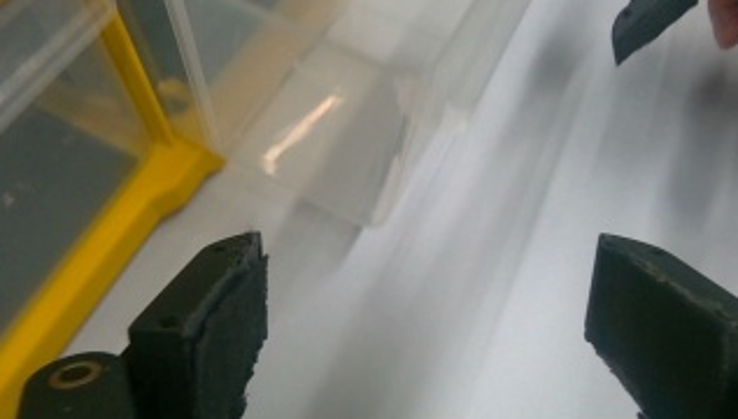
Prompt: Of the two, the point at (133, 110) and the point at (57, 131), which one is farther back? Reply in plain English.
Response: The point at (133, 110), by depth.

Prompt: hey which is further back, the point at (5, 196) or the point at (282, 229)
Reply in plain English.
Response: I think the point at (282, 229).

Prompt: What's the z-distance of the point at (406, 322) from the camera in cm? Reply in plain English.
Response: It's 19.6 cm away.

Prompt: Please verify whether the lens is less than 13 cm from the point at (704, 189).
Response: no

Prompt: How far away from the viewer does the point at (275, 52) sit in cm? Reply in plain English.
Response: It's about 12.9 cm away.

